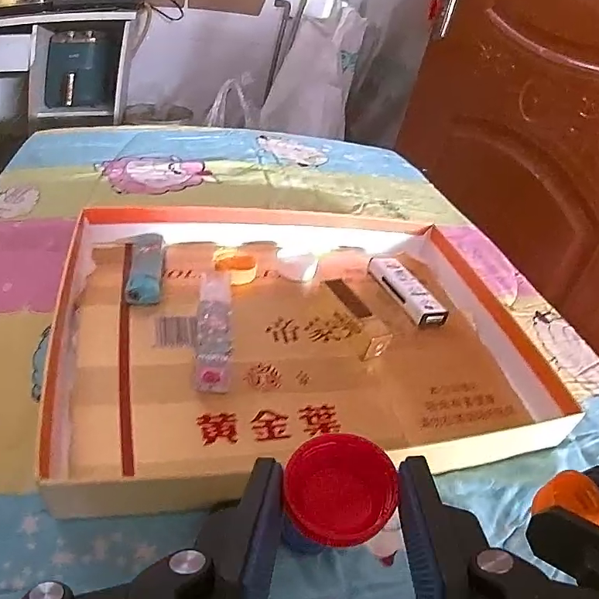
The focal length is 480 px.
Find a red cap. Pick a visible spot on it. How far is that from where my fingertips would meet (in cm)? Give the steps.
Where the fingertips would meet: pixel (342, 472), depth ≈ 13.1 cm
Red cap: pixel (340, 489), depth ≈ 12.5 cm
Ahead = object depth - fingertip depth = 12.5 - 13.1 = -0.6 cm
Right of the fingertips ≈ 0.0 cm
Down from the fingertips ≈ 0.3 cm
Total distance = √(ahead² + right² + down²) = √((-0.6)² + 0.0² + 0.3²) = 0.7 cm
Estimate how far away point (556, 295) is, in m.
0.726
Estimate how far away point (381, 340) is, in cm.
29.0
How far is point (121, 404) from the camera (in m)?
0.225
